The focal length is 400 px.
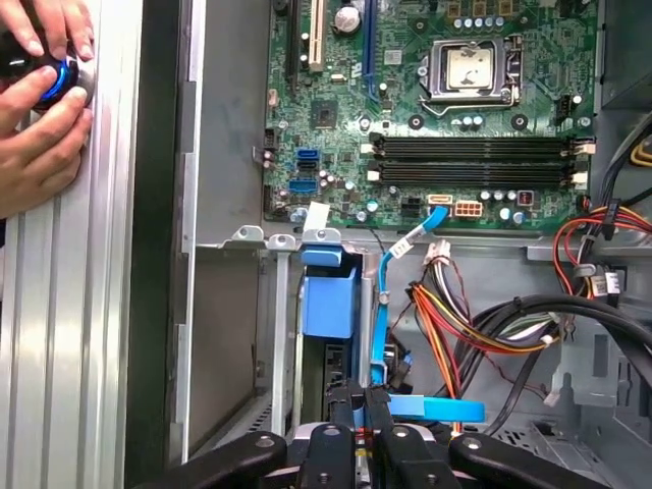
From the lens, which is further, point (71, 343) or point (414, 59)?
point (71, 343)

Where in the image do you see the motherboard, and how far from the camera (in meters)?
(428, 102), 0.306 meters

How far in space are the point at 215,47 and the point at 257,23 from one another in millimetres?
84

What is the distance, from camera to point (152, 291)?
17.5cm

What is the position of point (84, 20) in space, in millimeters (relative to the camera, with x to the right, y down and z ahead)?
(-225, -213, 371)

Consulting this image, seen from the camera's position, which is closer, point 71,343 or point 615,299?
point 615,299

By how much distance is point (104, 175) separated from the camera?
0.377 metres

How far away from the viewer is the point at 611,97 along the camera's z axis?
0.285 meters

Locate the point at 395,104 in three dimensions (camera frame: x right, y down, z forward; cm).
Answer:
(5.5, -11.3, 31.4)

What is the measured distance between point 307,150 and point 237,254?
98mm

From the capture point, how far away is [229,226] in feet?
0.920

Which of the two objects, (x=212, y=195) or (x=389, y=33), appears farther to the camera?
(x=389, y=33)

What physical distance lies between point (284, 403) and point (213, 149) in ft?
0.521

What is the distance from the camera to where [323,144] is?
32.3 centimetres

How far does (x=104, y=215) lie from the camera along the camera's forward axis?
14.80 inches

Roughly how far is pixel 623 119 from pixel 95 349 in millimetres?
484

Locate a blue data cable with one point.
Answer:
(381,331)

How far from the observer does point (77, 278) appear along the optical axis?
1.247ft

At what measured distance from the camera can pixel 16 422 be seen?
0.391 m
